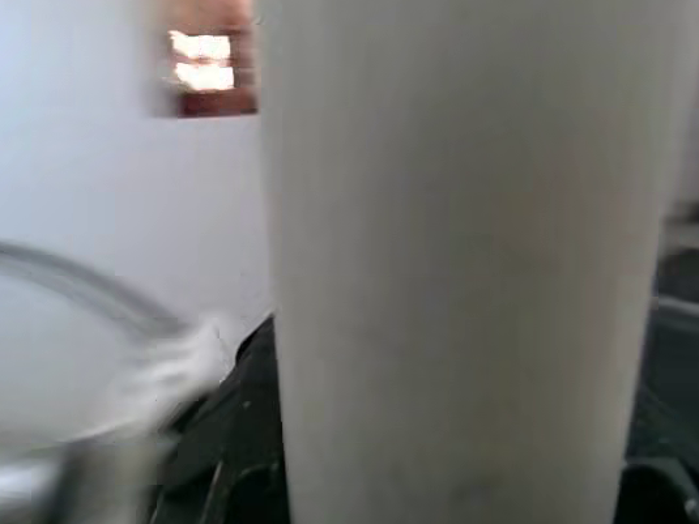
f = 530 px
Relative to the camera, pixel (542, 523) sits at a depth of 5.5 cm.
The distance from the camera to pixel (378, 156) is 4.6 cm.
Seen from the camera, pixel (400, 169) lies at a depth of 4.6 cm.
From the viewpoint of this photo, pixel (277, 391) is 6.8 cm away.
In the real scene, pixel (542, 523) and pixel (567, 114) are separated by 4.2 cm, point to point.
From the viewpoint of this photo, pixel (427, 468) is 5.3 cm away.
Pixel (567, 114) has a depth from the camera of 4.5 cm.
